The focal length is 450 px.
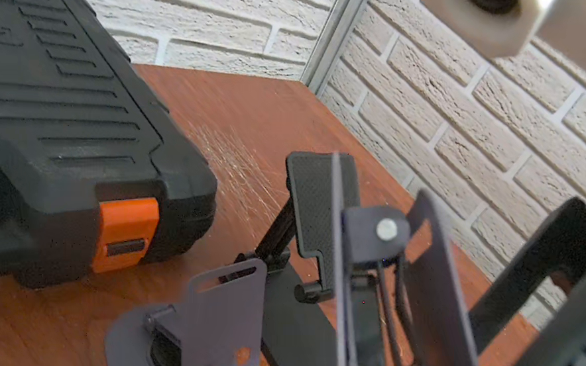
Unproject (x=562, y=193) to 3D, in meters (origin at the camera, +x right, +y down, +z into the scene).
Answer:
(0.350, 0.013, 0.542)

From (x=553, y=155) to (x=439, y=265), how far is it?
1.826ft

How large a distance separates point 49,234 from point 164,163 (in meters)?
0.082

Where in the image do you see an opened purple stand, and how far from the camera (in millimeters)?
[197,345], 243 millimeters

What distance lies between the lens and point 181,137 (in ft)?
1.145

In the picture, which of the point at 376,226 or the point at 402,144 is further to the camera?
the point at 402,144

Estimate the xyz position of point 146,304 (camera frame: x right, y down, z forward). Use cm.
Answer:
(-10.1, 8.2, 32.2)

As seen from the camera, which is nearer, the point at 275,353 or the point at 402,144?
the point at 275,353

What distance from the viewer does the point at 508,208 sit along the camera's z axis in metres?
0.595

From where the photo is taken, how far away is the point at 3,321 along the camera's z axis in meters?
0.276

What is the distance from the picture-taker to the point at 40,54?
0.354 meters

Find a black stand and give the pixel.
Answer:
(307,250)

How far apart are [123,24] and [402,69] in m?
0.387

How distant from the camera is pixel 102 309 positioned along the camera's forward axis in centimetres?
30.7

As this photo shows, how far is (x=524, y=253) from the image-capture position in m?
0.139

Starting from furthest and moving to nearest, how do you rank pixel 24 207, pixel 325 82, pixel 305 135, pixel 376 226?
pixel 325 82
pixel 305 135
pixel 24 207
pixel 376 226

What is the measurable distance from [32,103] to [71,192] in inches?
2.90

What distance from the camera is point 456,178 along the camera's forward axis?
2.132 feet

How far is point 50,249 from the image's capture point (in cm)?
26.9
